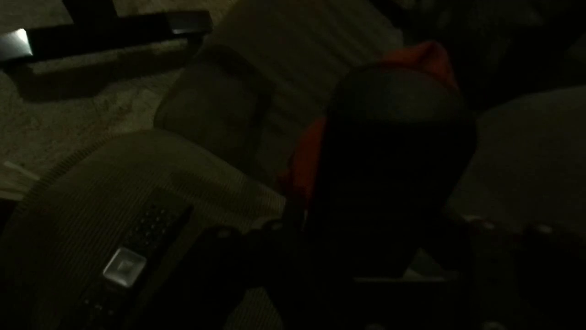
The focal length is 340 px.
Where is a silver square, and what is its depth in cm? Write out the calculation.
Location: (127, 264)
Edge pixels: (110, 258), (138, 275)
Size in pixels = √((138 − 110)² + (275 − 258)²) = 33 px
Physical size ≈ 3.5 cm
Depth = focal length × physical size / size in pixels = 340 × 3.5 / 33 = 36.1 cm
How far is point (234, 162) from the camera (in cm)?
72.8
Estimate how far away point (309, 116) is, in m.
0.811
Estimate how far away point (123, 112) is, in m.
1.071
